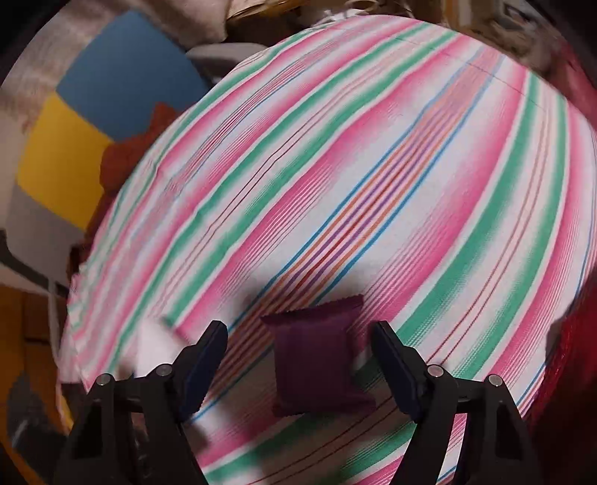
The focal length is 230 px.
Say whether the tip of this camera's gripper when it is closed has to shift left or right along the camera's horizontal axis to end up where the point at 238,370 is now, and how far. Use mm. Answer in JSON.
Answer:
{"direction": "left", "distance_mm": 41}

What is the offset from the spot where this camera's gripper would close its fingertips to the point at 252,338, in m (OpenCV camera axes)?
(-0.031, 0.014, 0.014)

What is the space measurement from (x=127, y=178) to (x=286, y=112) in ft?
0.87

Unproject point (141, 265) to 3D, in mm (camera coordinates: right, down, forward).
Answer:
(-167, 4, 207)

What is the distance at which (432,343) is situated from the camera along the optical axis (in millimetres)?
103

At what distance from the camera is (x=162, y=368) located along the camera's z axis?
2.66 inches

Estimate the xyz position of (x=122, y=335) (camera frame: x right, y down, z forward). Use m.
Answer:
(-0.204, 0.085, 0.201)

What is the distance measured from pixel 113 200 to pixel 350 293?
0.38 m

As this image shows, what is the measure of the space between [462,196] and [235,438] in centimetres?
22.8

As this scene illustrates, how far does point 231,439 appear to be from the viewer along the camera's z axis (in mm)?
129

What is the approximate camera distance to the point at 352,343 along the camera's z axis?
0.394ft

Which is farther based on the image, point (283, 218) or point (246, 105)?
point (246, 105)

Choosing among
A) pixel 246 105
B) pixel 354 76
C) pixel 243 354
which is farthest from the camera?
pixel 246 105

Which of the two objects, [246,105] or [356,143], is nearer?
[356,143]

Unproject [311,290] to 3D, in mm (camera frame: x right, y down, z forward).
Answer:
(8, 17, 136)

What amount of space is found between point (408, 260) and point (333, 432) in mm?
111

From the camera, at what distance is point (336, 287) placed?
0.431 ft

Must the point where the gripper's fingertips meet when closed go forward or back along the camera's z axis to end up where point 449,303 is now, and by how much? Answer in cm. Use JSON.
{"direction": "back", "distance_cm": 2.5}

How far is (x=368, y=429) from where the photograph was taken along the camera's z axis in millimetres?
102

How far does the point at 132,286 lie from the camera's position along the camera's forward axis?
0.21 m

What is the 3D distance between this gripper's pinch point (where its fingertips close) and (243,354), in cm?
4.7

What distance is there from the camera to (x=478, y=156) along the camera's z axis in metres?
0.11

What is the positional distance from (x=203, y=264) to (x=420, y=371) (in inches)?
6.39

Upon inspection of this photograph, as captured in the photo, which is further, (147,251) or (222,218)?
(147,251)

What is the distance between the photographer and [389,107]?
146mm

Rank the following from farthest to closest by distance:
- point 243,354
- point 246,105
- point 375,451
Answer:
point 246,105 → point 243,354 → point 375,451
